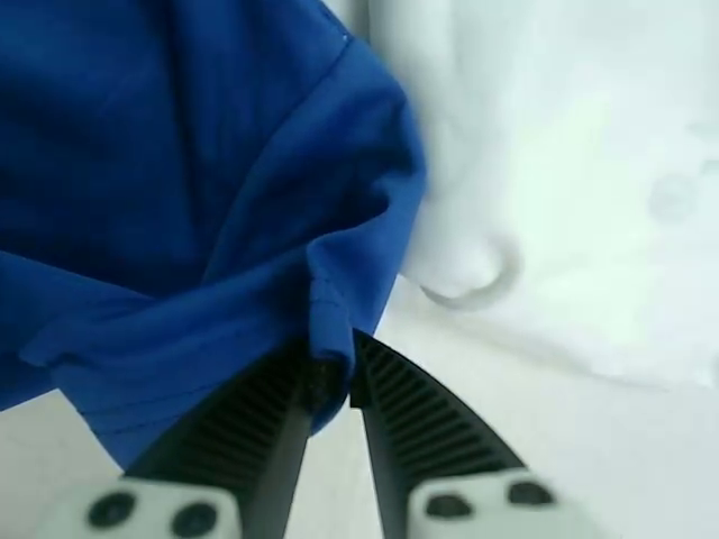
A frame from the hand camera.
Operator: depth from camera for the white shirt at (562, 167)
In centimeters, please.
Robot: It's 12.0 centimeters away.
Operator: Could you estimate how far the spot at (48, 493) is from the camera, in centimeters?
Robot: I'd estimate 17.4 centimeters.
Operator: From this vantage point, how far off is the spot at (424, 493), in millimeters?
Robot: The depth is 77 millimeters.
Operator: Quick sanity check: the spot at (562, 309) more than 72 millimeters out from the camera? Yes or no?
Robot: yes
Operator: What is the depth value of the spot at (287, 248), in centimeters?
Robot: About 13.6 centimeters.
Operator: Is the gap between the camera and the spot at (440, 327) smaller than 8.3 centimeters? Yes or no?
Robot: no
